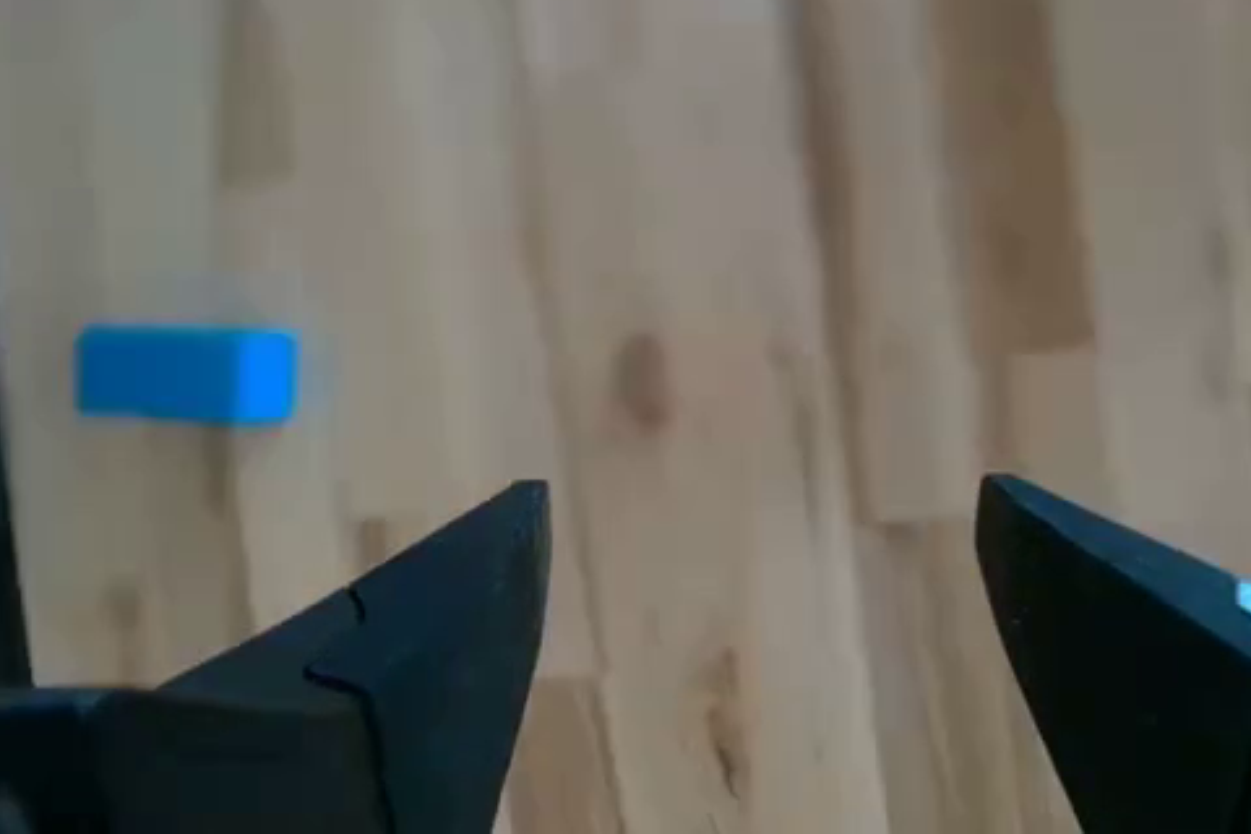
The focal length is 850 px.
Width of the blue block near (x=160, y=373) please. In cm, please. roughly 3.2 centimetres
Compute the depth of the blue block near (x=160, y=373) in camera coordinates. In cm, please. roughly 28.2 centimetres
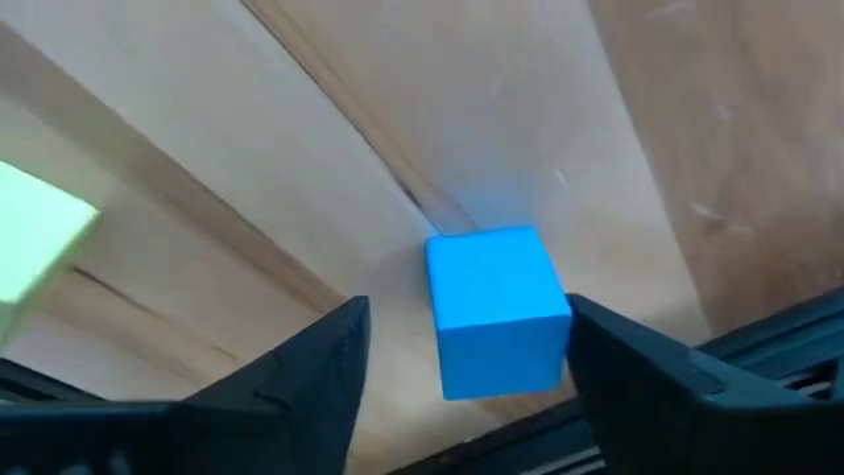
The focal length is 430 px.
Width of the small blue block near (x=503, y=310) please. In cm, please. roughly 2.8 centimetres
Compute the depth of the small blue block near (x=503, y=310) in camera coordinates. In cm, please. roughly 9.2 centimetres
